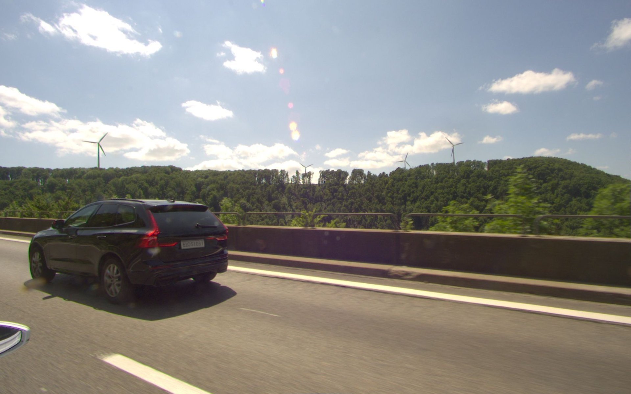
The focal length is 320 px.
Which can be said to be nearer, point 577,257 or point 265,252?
point 577,257

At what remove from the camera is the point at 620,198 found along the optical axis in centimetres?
1245

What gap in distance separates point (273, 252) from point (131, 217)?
4455 millimetres

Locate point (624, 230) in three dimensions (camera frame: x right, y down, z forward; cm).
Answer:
(1183, 104, 1239)

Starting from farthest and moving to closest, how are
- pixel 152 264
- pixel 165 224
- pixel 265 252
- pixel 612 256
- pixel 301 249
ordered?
pixel 265 252, pixel 301 249, pixel 612 256, pixel 165 224, pixel 152 264

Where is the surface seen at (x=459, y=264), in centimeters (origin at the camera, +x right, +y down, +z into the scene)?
(292, 119, 654)

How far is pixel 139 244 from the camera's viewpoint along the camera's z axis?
15.3 ft

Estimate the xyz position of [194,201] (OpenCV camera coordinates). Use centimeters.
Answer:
(-238, -3, 629)

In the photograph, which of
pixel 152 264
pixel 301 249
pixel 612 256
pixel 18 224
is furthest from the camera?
pixel 18 224

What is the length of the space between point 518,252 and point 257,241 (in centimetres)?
642

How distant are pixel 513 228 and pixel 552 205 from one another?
6487 millimetres

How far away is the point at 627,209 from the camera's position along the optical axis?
472 inches

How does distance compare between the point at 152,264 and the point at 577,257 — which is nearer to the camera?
the point at 152,264

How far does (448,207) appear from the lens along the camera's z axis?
1707cm

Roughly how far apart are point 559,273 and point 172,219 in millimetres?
6584

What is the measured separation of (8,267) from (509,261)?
38.4 ft

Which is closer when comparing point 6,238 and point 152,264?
point 152,264

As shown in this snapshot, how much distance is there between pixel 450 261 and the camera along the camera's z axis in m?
6.66

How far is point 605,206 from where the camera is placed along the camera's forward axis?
502 inches

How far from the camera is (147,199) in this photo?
5618 millimetres

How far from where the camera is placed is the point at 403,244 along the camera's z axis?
23.4 feet

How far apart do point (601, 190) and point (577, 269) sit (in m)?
11.1

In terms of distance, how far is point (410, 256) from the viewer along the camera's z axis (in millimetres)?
7080
